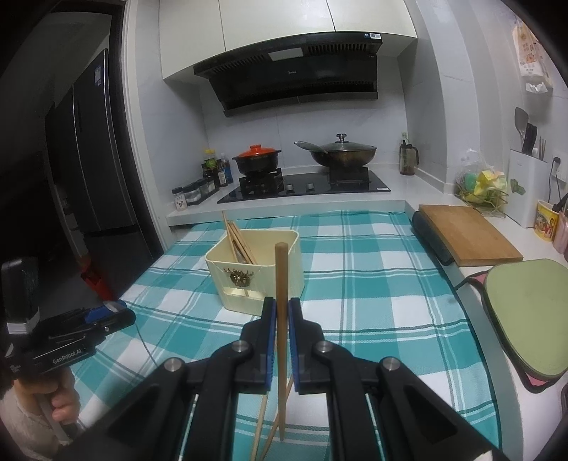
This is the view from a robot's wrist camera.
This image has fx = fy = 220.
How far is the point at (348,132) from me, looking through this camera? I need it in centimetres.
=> 109.3 centimetres
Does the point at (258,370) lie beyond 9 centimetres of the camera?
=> no
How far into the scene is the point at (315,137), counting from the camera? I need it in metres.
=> 1.153 metres
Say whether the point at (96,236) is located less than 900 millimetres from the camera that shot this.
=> no
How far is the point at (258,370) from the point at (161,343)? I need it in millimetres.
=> 400 millimetres
